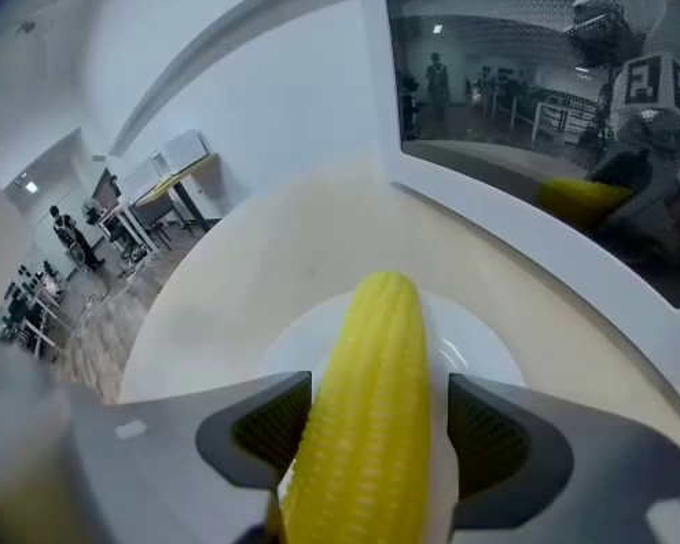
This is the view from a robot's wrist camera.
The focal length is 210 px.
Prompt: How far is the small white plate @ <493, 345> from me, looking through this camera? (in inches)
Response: 3.7 in

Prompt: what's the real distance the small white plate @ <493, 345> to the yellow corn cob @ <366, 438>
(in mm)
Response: 85 mm

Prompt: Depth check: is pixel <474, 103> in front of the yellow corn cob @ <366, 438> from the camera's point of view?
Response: nope

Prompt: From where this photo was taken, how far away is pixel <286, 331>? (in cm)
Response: 13.9 cm

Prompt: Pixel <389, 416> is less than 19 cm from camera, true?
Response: yep

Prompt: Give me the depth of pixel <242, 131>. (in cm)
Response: 124.3 cm

